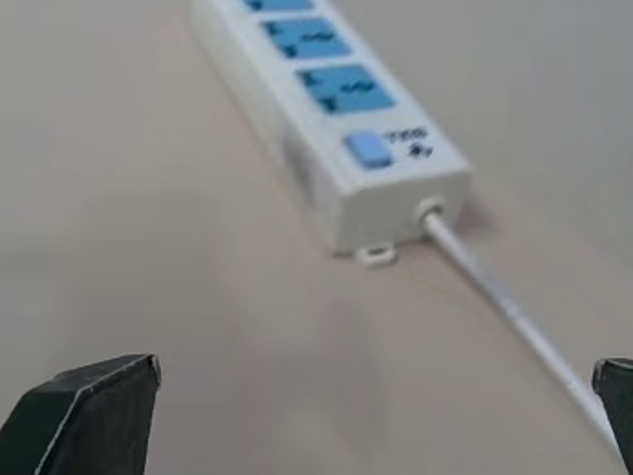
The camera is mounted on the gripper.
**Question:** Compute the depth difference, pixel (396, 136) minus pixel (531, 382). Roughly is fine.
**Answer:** ~4 cm

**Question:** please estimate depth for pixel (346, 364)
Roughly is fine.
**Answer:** ~23 cm

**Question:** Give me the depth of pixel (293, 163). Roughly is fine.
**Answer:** ~28 cm

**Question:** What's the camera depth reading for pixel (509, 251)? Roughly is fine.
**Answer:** ~28 cm

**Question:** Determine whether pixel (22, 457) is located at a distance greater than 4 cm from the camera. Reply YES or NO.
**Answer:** YES

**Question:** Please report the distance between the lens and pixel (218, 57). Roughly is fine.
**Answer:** ~33 cm

